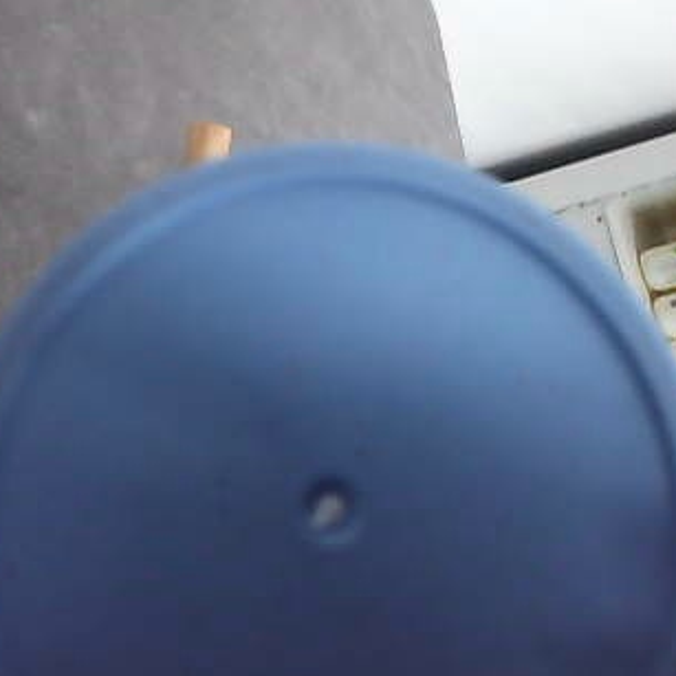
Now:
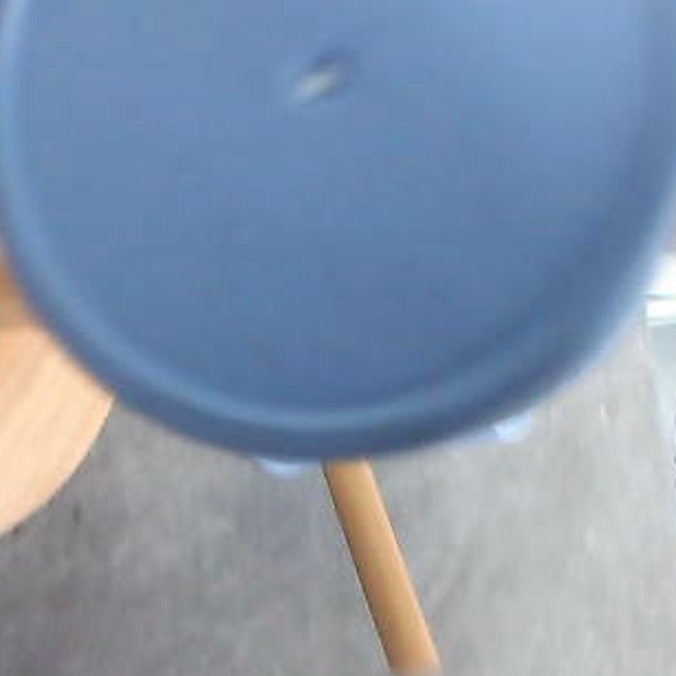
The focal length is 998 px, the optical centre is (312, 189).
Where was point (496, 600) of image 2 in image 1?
out of view
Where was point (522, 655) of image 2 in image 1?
out of view
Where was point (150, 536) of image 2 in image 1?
out of view
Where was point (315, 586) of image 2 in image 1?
out of view
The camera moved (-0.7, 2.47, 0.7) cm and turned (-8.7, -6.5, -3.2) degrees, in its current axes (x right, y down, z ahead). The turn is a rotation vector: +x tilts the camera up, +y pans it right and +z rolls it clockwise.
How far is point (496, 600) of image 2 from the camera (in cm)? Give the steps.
Same point in image 1: out of view, so can't triangulate
Depth ≈ 57.5 cm
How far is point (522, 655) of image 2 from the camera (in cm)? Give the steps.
Same point in image 1: out of view, so can't triangulate
Depth ≈ 58.8 cm
